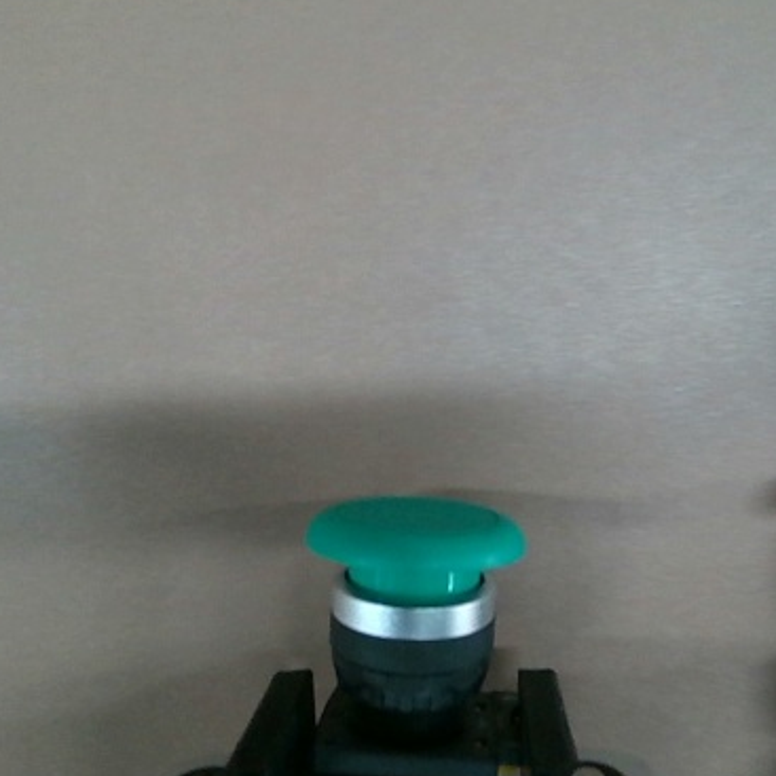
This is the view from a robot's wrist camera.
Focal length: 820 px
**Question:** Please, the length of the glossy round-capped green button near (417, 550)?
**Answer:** 4 cm

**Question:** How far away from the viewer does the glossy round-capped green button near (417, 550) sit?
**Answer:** 14 cm

